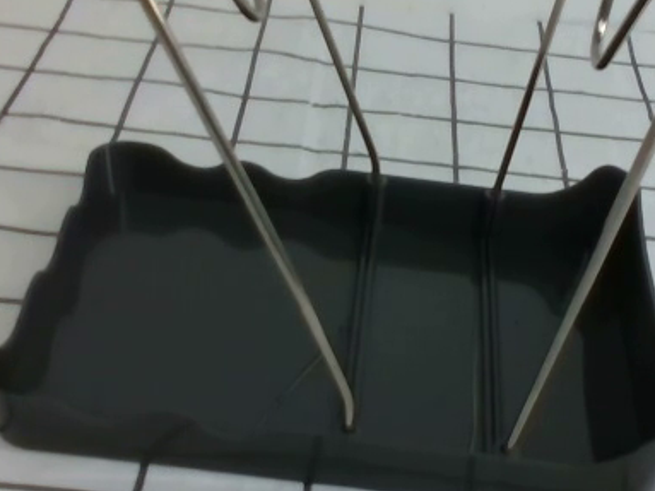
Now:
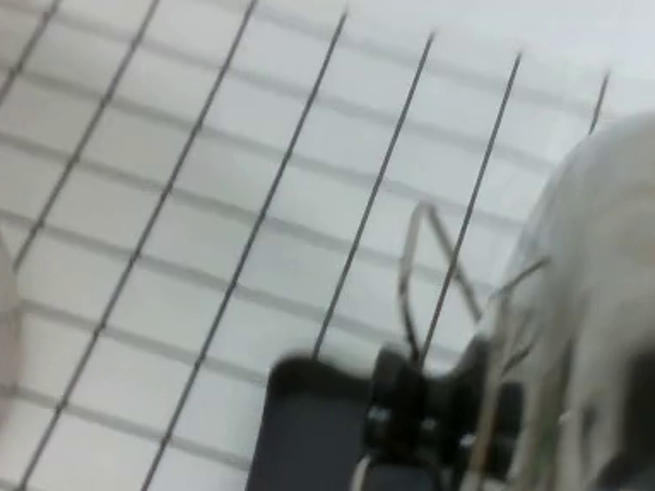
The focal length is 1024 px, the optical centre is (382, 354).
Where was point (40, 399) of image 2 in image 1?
out of view
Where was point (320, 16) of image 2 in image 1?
out of view
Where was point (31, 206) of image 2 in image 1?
out of view
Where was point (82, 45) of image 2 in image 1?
out of view
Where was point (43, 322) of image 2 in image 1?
out of view
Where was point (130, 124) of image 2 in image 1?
out of view
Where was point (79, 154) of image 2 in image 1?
out of view
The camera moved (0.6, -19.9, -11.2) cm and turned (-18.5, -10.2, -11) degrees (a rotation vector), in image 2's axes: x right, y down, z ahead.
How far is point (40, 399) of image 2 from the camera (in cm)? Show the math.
In image 1: out of view, so can't triangulate
Estimated depth: about 46.4 cm
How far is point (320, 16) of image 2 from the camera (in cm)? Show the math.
In image 1: out of view, so can't triangulate
Estimated depth: about 57.9 cm
